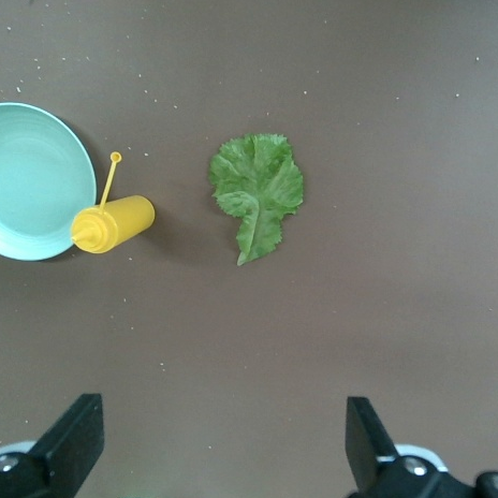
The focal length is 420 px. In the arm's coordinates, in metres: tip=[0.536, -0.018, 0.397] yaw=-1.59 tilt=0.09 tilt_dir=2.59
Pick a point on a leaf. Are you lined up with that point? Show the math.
Leaf: at (254, 175)
Where the gripper would land: (258, 243)
Error right in the picture ≈ -0.004 m
Error up in the picture ≈ 0.088 m
Picture right, in the arm's axes = (cos(yaw), sin(yaw)) = (cos(-1.59), sin(-1.59)) = (-0.019, -1.000)
Picture up, in the arm's axes = (-sin(yaw), cos(yaw)) = (1.000, -0.019)
Move = error right × picture right + error up × picture up = -0.004 × (-0.019, -1.000) + 0.088 × (1.000, -0.019) = (0.088, 0.002) m
New position = tip + move = (0.536, -0.018) + (0.088, 0.002) = (0.624, -0.016) m
Distance to move = √(0.088² + 0.002²) = 0.088 m
Lined up (within 0.02 m)? 0.088 ≥ 0.02, so no
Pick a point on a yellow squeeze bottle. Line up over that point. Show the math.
Yellow squeeze bottle: at (104, 225)
Where the gripper would land: (258, 243)
Error right in the picture ≈ -0.145 m
Error up in the picture ≈ 0.042 m
Picture right, in the arm's axes = (cos(yaw), sin(yaw)) = (cos(-1.59), sin(-1.59)) = (-0.019, -1.000)
Picture up, in the arm's axes = (-sin(yaw), cos(yaw)) = (1.000, -0.019)
Move = error right × picture right + error up × picture up = -0.145 × (-0.019, -1.000) + 0.042 × (1.000, -0.019) = (0.045, 0.144) m
New position = tip + move = (0.536, -0.018) + (0.045, 0.144) = (0.581, 0.126) m
Distance to move = √(0.045² + 0.144²) = 0.151 m
Already lined up (within 0.02 m)? 0.151 ≥ 0.02, so no
